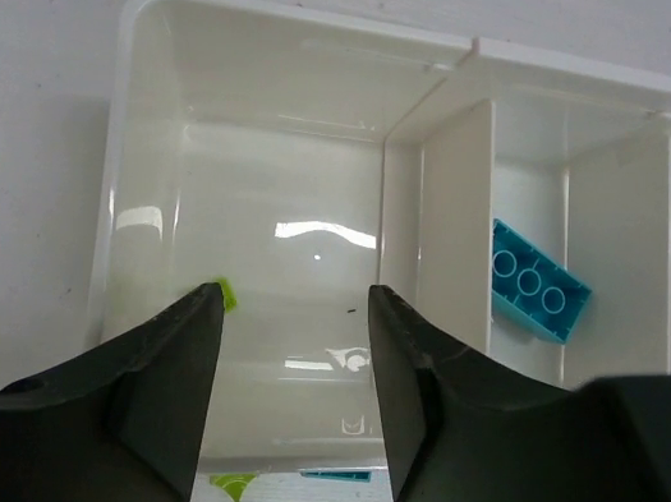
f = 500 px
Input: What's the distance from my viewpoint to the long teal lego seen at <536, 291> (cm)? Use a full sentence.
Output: Relative to the camera, the long teal lego seen at <536, 291> sits at a depth of 23.9 centimetres.
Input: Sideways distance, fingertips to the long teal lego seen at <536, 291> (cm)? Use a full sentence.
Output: Centering the tool tip on the long teal lego seen at <536, 291> calls for a sideways translation of 10.9 centimetres to the right.
